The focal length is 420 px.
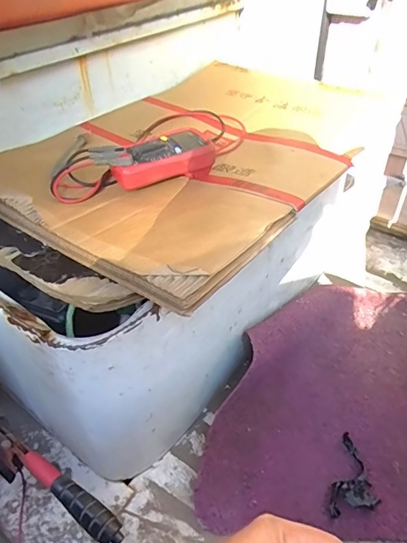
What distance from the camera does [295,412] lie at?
2.043 feet

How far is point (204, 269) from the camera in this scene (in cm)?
39.0

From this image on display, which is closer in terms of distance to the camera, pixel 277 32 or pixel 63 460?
pixel 63 460

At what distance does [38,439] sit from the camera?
599 mm

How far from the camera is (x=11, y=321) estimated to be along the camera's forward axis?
414 mm

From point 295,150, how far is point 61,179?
33.1 cm

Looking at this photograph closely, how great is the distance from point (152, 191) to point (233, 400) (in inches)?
11.45

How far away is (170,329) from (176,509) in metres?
0.247

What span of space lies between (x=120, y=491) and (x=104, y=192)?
382 millimetres

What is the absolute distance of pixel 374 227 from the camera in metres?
0.971

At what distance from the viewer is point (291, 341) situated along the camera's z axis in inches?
24.36

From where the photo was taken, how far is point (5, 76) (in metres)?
0.548

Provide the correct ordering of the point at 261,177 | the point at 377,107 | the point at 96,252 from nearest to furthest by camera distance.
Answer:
the point at 96,252
the point at 261,177
the point at 377,107

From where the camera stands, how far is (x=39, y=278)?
1.403ft

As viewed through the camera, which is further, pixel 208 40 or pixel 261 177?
pixel 208 40

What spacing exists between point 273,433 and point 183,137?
43.2cm

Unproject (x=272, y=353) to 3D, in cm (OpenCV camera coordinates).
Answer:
(9.5, 11.2, 57.7)

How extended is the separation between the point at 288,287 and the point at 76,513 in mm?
431

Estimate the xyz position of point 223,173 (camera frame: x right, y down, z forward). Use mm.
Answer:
(28, -134, 579)

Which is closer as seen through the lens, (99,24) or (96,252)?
(96,252)

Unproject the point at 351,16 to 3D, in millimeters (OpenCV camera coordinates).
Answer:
(268, -463, 765)

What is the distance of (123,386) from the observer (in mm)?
439

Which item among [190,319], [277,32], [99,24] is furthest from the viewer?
[277,32]
